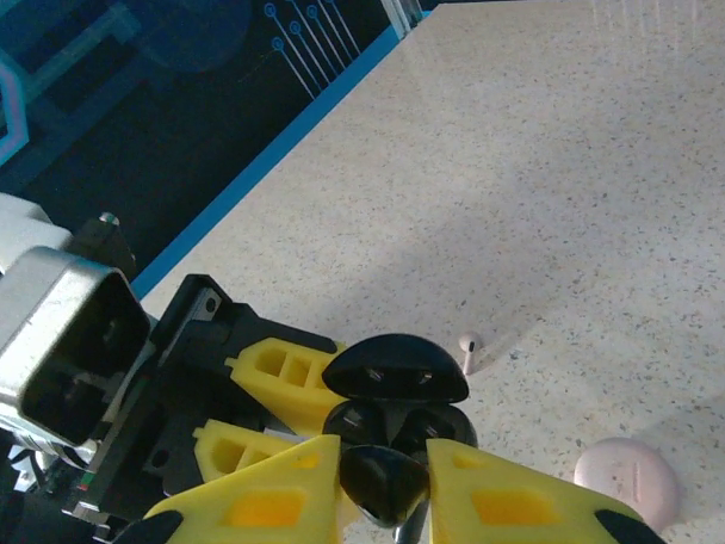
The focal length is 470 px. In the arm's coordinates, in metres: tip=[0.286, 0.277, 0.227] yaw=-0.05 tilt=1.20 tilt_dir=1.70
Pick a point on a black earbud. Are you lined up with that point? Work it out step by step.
Black earbud: pixel (380, 477)
Where the gripper would land if lowered straight down: (385, 462)
Error right in the picture ≈ 0.002 m
Error up in the picture ≈ -0.005 m
Picture right, in the arm's axes = (cos(yaw), sin(yaw)) = (cos(-0.05), sin(-0.05)) = (0.999, -0.050)
Picture up, in the arm's axes = (-sin(yaw), cos(yaw)) = (0.050, 0.999)
Move = error right × picture right + error up × picture up = 0.002 × (0.999, -0.050) + (-0.005) × (0.050, 0.999) = (0.002, -0.005) m
New position = tip + move = (0.286, 0.277) + (0.002, -0.005) = (0.288, 0.272) m
Distance to move = √(0.002² + (-0.005)²) = 0.005 m
Lined up (within 0.02 m)? 0.005 < 0.02, so yes
